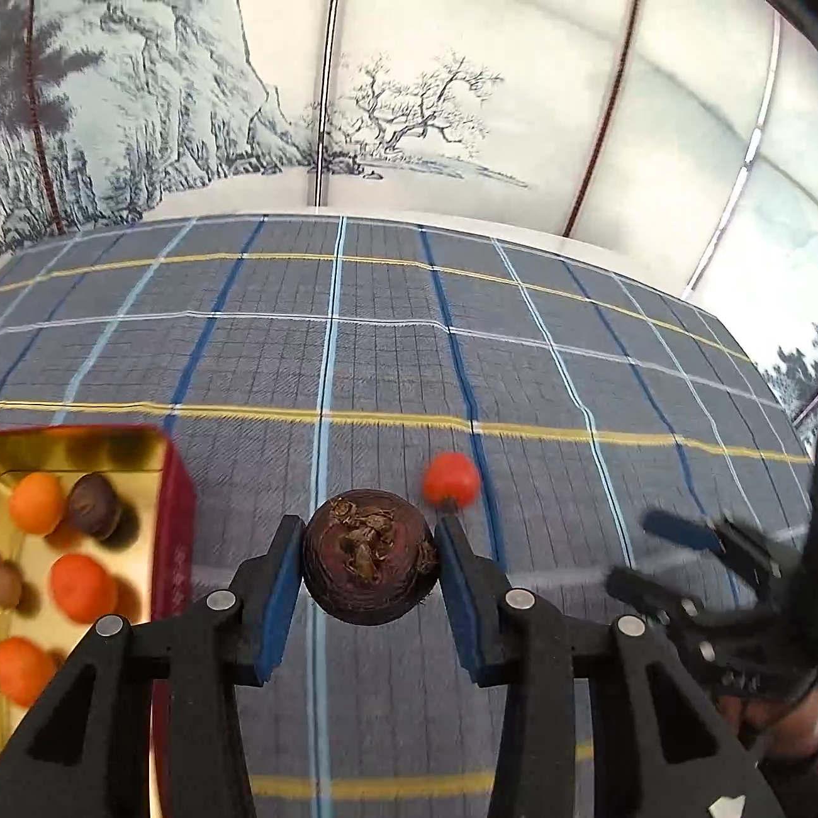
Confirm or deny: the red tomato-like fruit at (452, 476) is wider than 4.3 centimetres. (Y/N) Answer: N
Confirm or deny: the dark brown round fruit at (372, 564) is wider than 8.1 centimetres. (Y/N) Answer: N
